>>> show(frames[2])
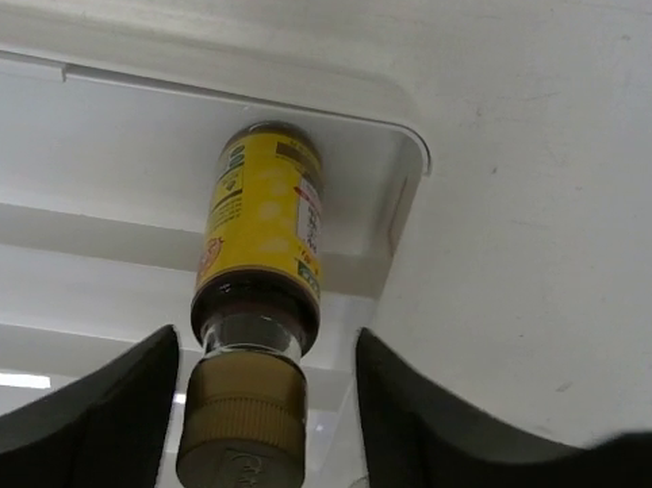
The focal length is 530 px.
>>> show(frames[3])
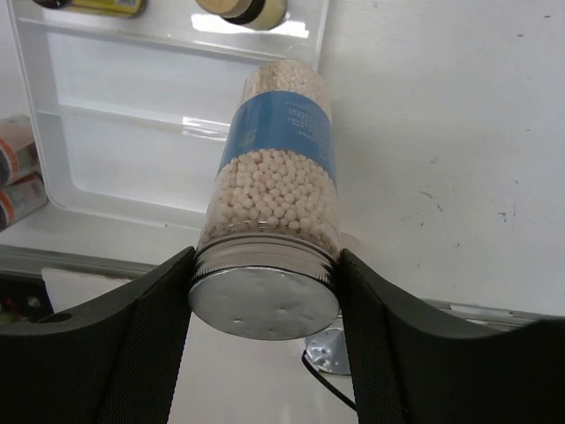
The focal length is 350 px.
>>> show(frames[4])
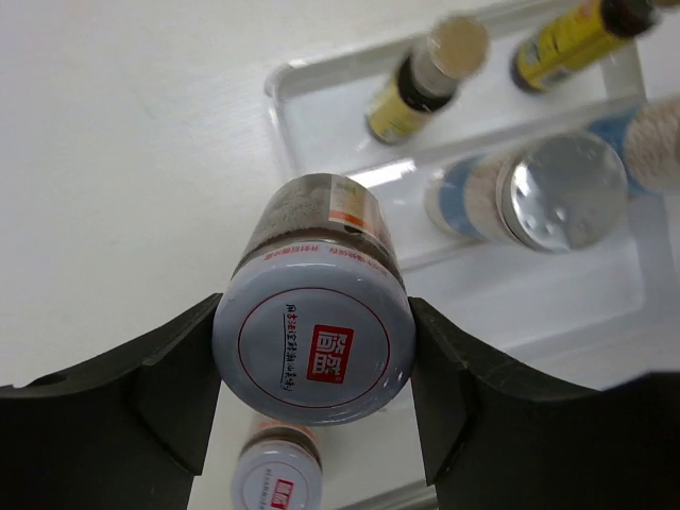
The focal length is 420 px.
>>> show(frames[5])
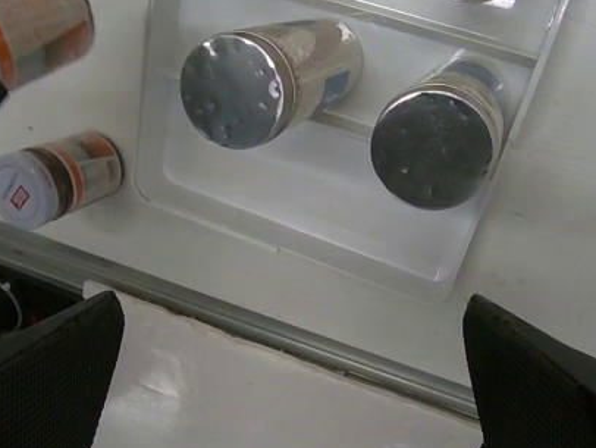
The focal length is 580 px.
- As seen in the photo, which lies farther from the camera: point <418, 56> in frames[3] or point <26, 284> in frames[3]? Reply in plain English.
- Of point <418, 56> in frames[3] and point <26, 284> in frames[3], the one sitting further away is point <26, 284> in frames[3].
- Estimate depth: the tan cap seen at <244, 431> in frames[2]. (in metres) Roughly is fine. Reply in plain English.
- The distance from the camera to the tan cap seen at <244, 431> in frames[2] is 0.10 metres.
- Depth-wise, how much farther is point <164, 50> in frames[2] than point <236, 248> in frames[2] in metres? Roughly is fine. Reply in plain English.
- With point <236, 248> in frames[2] set to zero depth, point <164, 50> in frames[2] sits at 0.06 metres.
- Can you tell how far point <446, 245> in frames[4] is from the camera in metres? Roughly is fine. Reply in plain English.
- The z-distance from the camera to point <446, 245> in frames[4] is 0.35 metres.
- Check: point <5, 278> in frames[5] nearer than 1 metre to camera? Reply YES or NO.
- YES
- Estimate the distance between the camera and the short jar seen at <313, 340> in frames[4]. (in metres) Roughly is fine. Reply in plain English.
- The estimated depth of the short jar seen at <313, 340> in frames[4] from the camera is 0.11 metres.
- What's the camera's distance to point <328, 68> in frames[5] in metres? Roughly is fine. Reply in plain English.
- Point <328, 68> in frames[5] has a depth from the camera of 0.34 metres.
